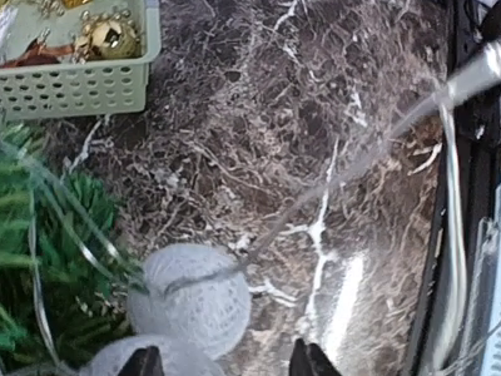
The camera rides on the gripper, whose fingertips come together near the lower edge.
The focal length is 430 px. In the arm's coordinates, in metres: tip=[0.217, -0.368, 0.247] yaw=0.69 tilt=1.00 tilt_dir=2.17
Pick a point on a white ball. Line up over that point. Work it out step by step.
White ball: pixel (207, 313)
Where the gripper would land: (216, 367)
Gap right in the image ≈ 0.001 m
Gap up in the image ≈ 0.021 m
Image right, in the arm's axes = (cos(yaw), sin(yaw)) = (cos(0.69), sin(0.69)) = (0.771, 0.637)
Image up, in the arm's axes = (-sin(yaw), cos(yaw)) = (-0.637, 0.771)
Move = gap right × image right + gap up × image up = 0.001 × (0.771, 0.637) + 0.021 × (-0.637, 0.771) = (-0.013, 0.017) m
Goal = tip + move = (0.217, -0.368) + (-0.013, 0.017) = (0.204, -0.351) m
Length of the move = √((-0.013)² + 0.017²) = 0.021 m
Lined up before moving (within 0.02 m)? 0.021 ≥ 0.02, so no
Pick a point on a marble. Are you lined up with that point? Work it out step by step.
Marble: pixel (296, 53)
Where the gripper would land: (216, 367)
Gap right in the image ≈ 0.116 m
Gap up in the image ≈ 0.328 m
Image right, in the arm's axes = (cos(yaw), sin(yaw)) = (cos(0.69), sin(0.69)) = (0.771, 0.637)
Image up, in the arm's axes = (-sin(yaw), cos(yaw)) = (-0.637, 0.771)
Move = gap right × image right + gap up × image up = 0.116 × (0.771, 0.637) + 0.328 × (-0.637, 0.771) = (-0.120, 0.327) m
Goal = tip + move = (0.217, -0.368) + (-0.120, 0.327) = (0.097, -0.041) m
Length of the move = √((-0.120)² + 0.327²) = 0.348 m
Lined up (within 0.02 m)? 0.348 ≥ 0.02, so no
